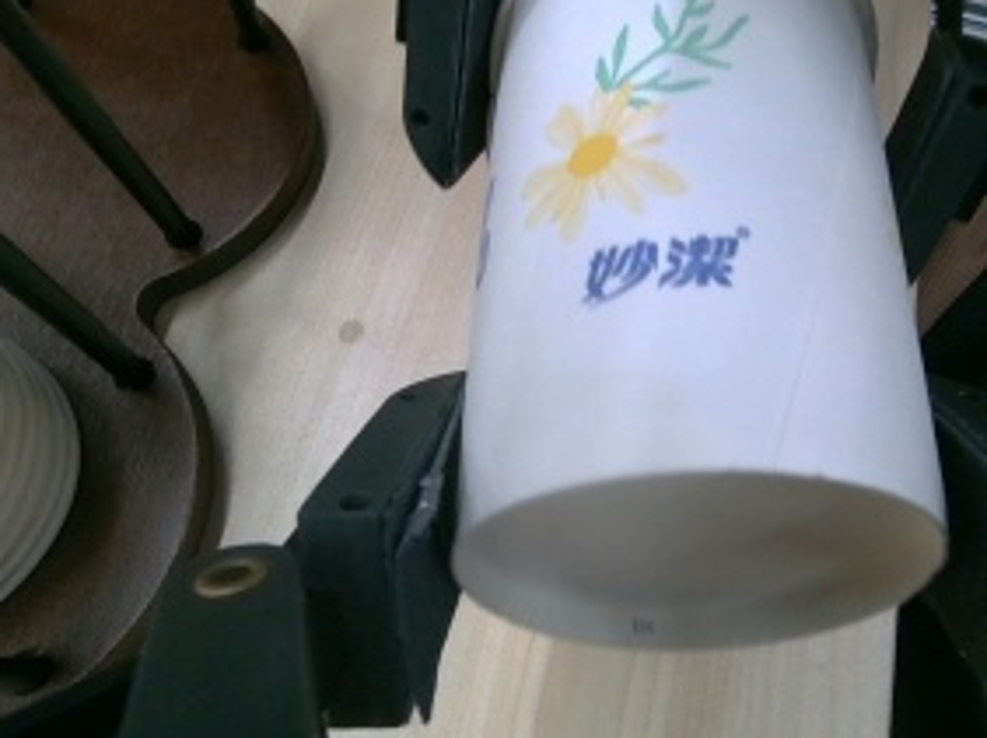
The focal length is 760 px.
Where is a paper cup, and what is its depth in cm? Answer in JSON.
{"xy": [705, 494], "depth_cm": 7.0}
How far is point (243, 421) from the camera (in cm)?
18.3
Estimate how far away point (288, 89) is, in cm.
20.7
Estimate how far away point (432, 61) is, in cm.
11.0
